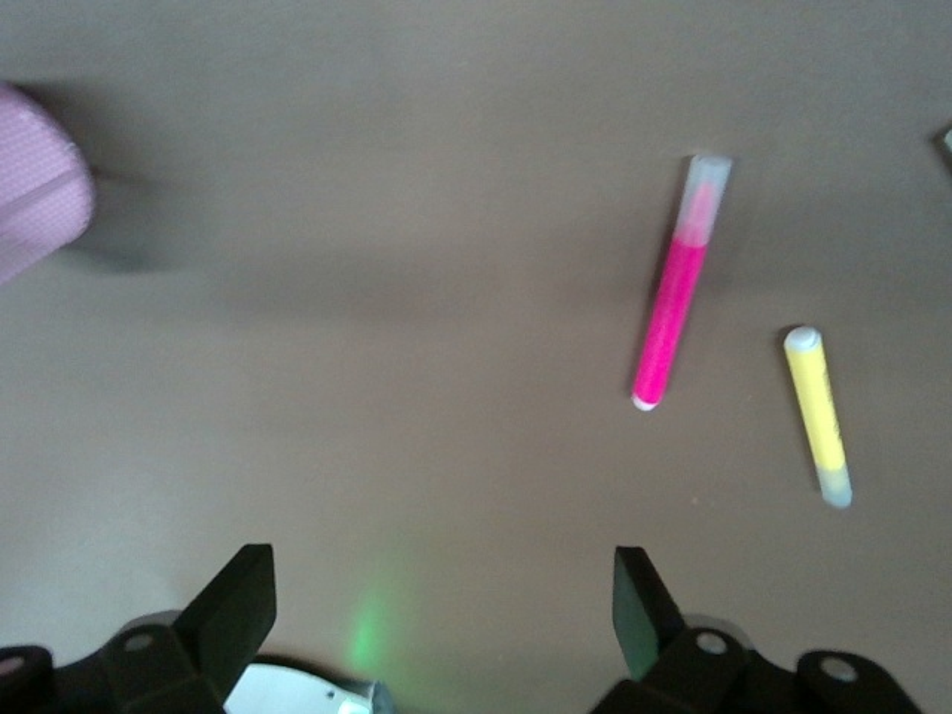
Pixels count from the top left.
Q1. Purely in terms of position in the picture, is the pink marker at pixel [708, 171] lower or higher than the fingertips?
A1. higher

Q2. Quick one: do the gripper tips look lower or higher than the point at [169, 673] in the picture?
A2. higher

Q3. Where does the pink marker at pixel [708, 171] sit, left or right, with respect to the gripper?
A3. right

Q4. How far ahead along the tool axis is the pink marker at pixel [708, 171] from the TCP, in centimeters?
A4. roughly 8.6 centimeters

